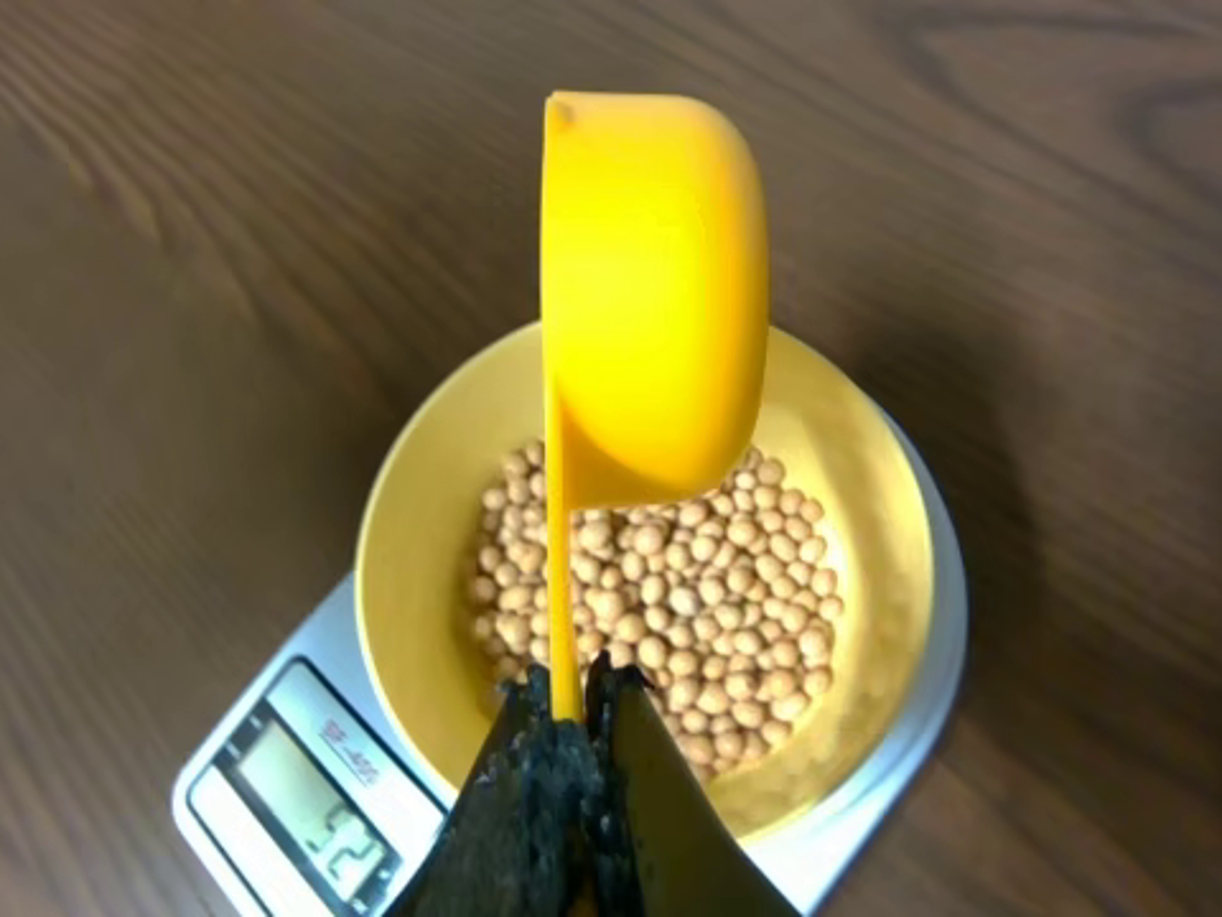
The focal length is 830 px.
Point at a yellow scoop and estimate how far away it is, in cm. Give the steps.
Location: (650, 187)
Edge pixels: (546, 405), (757, 405)
Size in the image = 757 - 546 = 211 px
Actual size ~ 2.9 cm
Depth = focal length * actual size / size in the image = 830 * 2.9 / 211 = 11.4 cm
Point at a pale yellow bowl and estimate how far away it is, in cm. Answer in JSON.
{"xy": [821, 429], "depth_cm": 18.3}
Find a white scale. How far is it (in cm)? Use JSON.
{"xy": [311, 803], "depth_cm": 22.9}
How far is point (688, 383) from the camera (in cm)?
10.7
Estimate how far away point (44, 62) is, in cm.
43.8
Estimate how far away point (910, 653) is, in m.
0.15
